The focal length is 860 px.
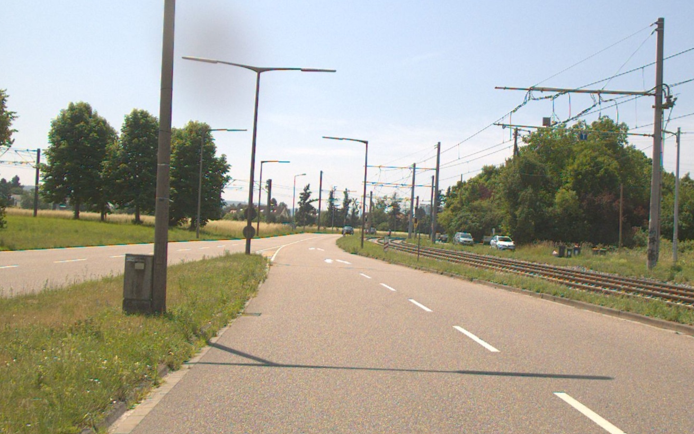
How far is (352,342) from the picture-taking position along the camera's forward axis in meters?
11.8

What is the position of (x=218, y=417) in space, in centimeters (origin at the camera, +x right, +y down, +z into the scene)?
(-103, 154, 689)

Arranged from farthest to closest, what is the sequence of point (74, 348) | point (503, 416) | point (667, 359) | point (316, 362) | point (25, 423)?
point (667, 359)
point (316, 362)
point (74, 348)
point (503, 416)
point (25, 423)

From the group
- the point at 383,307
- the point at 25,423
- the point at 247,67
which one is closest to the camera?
the point at 25,423

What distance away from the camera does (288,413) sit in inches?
281

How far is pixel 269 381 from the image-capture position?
859 cm

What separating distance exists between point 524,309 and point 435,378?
942cm

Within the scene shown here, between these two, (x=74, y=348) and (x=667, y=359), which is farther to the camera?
(x=667, y=359)

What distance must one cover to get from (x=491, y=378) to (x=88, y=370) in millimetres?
4066

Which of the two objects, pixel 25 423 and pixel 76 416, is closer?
pixel 25 423

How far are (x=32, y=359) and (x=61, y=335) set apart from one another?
192 centimetres

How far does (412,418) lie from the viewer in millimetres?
6997

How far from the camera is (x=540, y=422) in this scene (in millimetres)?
6915

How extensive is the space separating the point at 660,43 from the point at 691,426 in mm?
32758

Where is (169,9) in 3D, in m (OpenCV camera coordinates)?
(-2.77, -3.08, 13.45)

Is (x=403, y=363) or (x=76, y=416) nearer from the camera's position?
(x=76, y=416)

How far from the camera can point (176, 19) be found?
1348 centimetres

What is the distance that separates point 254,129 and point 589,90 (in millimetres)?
15659

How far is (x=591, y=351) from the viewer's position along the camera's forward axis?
11.2 metres

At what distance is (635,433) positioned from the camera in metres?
6.55

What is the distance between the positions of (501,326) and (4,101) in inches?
1154

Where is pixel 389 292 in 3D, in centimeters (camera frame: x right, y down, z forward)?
(110, 185, 2182)

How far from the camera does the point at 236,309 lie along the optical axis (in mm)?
15282
